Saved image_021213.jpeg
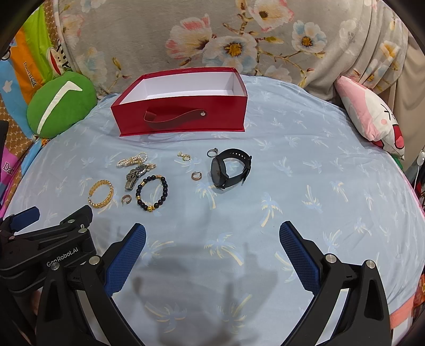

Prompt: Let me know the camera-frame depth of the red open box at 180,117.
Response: 33.2 cm

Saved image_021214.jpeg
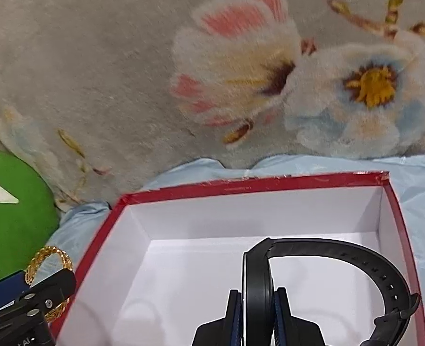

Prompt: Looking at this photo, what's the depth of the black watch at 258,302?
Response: 9.4 cm

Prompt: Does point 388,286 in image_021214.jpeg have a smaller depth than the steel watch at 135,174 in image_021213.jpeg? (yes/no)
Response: yes

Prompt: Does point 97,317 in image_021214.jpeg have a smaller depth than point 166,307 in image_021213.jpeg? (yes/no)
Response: no

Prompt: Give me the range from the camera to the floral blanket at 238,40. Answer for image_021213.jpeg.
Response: 44.7 cm

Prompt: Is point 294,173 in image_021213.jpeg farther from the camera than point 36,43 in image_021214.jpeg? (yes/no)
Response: no

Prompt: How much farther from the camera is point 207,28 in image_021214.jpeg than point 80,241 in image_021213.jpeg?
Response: 24.1 cm

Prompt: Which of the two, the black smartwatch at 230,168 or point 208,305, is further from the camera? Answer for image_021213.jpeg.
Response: the black smartwatch at 230,168

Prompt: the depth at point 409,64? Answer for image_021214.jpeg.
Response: 28.3 cm

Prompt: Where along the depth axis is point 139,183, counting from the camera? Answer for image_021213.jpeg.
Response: 27.5 cm

